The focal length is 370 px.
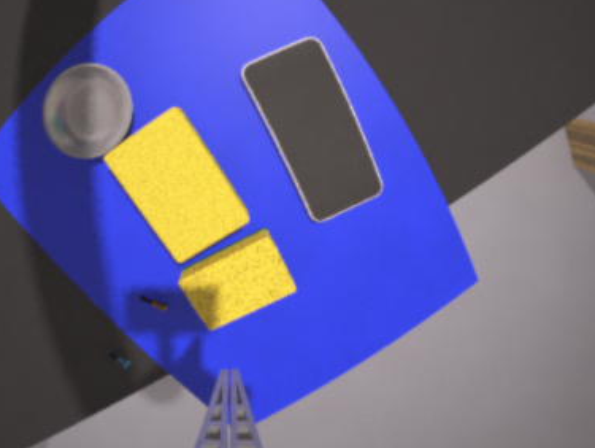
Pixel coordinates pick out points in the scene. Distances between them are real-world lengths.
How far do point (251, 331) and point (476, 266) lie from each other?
4.468 ft

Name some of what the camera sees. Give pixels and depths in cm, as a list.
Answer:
- sponge [178, 185]: 28.3 cm
- bolt [154, 304]: 33.5 cm
- phone [313, 127]: 31.3 cm
- bowl [88, 110]: 27.6 cm

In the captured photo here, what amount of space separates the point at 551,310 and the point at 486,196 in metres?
0.84

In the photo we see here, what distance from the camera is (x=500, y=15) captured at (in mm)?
316

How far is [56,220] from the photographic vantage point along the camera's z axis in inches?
11.83

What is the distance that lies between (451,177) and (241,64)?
0.22m

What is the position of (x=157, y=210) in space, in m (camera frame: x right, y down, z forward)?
(-0.111, -0.013, 0.286)

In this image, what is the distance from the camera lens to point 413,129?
33.7 cm

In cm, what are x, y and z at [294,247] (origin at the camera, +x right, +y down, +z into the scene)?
(-0.3, 2.1, 35.0)

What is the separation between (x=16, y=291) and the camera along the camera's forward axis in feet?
1.02

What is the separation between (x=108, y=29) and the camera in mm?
263

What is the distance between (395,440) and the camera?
172.9 cm

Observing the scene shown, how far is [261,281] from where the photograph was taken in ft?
1.05

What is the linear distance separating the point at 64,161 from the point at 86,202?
1.74 inches

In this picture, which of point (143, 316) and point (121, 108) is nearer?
point (121, 108)

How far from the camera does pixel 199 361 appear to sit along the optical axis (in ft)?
1.22
